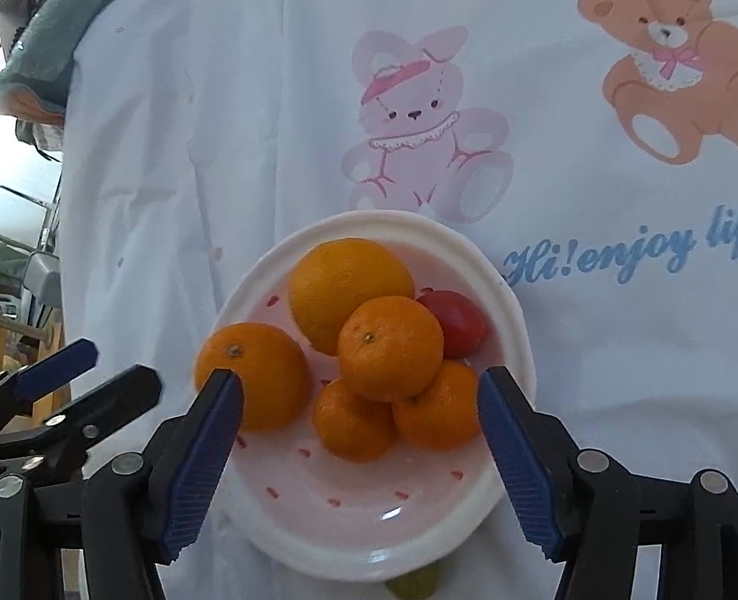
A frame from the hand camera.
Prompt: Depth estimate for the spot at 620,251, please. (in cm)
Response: Maybe 17.9 centimetres.

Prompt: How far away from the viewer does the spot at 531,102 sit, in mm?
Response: 215 millimetres from the camera.

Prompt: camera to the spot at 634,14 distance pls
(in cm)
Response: The depth is 18.3 centimetres.

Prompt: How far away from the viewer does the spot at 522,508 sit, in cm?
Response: Roughly 8.4 centimetres from the viewpoint.

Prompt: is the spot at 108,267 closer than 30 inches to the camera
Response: yes

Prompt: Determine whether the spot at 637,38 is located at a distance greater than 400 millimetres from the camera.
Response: no

